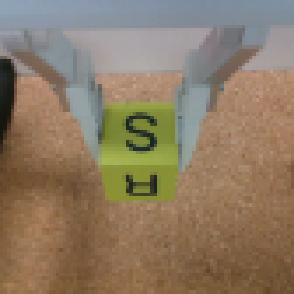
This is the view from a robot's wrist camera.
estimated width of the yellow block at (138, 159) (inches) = 1.3
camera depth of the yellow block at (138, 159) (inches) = 6.6
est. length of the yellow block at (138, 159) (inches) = 1.9
